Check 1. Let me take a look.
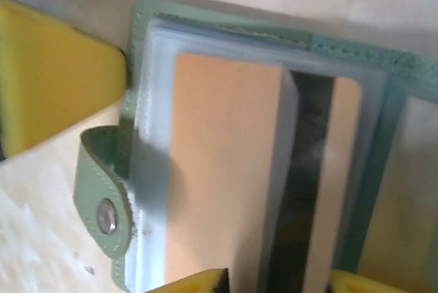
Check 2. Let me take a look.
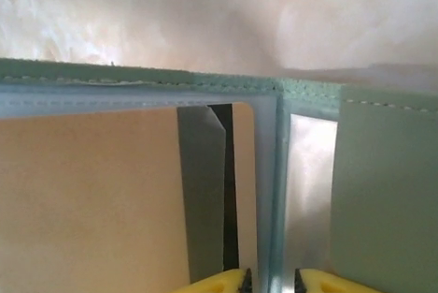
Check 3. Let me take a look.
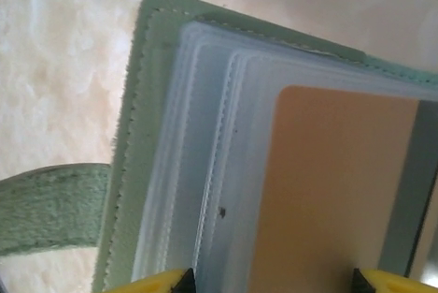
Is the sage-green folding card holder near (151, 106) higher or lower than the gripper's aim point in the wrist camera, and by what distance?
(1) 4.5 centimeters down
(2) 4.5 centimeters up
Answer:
2
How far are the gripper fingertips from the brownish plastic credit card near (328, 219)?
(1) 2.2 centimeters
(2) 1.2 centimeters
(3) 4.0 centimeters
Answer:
1
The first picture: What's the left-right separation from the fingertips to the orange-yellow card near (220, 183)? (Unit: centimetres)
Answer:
1.4 centimeters left.
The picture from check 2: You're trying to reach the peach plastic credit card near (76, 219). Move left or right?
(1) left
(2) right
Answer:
1
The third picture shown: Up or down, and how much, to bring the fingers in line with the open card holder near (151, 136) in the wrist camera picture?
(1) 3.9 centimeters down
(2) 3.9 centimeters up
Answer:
2
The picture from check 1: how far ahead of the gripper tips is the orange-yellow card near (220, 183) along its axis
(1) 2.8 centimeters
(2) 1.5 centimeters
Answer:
2
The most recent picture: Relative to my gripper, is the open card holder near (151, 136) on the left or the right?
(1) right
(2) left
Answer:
2
